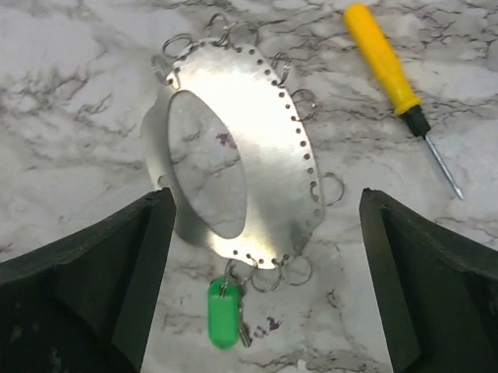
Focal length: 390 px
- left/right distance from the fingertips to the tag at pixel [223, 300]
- 3 centimetres to the left
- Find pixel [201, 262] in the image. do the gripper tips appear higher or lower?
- Higher
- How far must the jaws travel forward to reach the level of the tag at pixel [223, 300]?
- Approximately 1 centimetre
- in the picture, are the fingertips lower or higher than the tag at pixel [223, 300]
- Higher
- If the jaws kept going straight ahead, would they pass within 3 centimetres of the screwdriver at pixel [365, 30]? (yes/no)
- No
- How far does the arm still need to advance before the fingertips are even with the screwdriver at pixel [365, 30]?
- Approximately 14 centimetres
